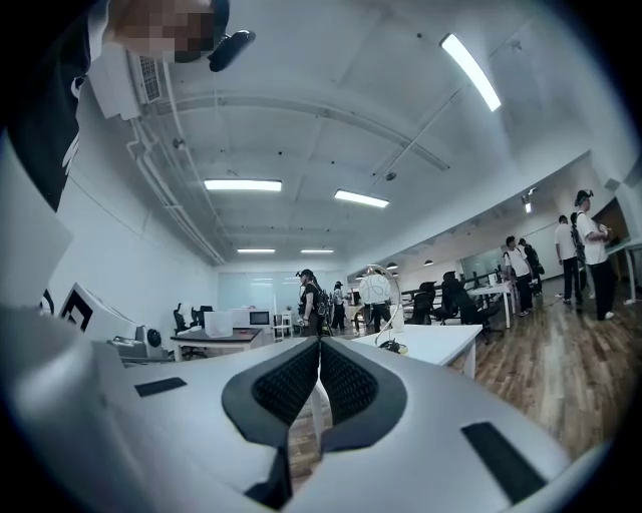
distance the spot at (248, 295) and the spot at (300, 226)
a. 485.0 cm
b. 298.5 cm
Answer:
b. 298.5 cm
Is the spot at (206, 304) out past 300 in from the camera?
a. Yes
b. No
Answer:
b. No
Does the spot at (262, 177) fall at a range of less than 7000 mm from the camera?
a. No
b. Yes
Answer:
b. Yes
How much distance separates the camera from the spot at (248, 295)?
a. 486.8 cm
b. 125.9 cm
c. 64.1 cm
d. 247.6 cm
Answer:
a. 486.8 cm
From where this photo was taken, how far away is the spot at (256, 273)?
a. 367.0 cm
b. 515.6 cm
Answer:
b. 515.6 cm
